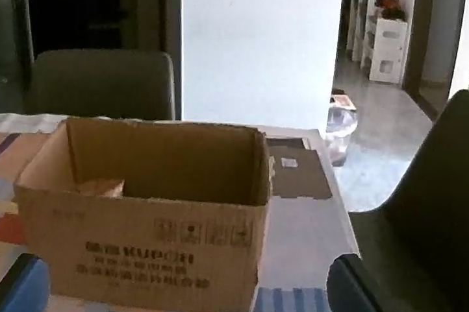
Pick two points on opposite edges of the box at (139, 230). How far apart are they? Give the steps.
Actual size ≈ 20.2 cm
Edges: (134, 306), (147, 122)
Apparent size = √((147 - 134)² + (306 - 122)²) = 184 px
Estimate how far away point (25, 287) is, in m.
0.099
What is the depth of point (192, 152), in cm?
45.6
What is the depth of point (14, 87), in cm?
183.9
